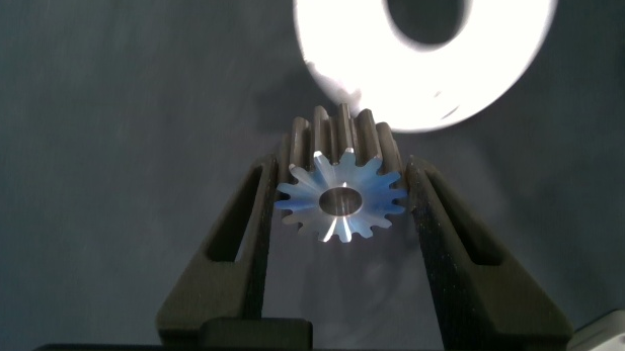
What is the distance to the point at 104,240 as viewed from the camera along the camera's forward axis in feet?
0.68

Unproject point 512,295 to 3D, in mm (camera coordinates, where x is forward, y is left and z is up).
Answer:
(70, -43, -26)

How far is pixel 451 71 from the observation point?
0.19 metres

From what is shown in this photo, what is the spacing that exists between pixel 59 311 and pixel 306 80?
223 millimetres

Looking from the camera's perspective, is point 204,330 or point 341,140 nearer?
point 204,330

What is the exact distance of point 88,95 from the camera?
0.611ft

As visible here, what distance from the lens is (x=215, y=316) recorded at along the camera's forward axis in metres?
0.07

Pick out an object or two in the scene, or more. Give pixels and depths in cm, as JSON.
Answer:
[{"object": "larger gear", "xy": [342, 199], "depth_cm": 11.5}]

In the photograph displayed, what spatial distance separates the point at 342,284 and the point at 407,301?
0.163 feet

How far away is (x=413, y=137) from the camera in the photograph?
0.20 m

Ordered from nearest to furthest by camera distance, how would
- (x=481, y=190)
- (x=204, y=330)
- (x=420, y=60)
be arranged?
(x=204, y=330), (x=420, y=60), (x=481, y=190)

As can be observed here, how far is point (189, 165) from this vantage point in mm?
200

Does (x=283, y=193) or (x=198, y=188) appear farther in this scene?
(x=198, y=188)

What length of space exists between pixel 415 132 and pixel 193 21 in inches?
5.62

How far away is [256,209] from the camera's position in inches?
3.64

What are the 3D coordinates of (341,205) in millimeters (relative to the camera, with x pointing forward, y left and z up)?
(116, -10, -11)

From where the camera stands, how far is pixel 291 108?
0.20 m
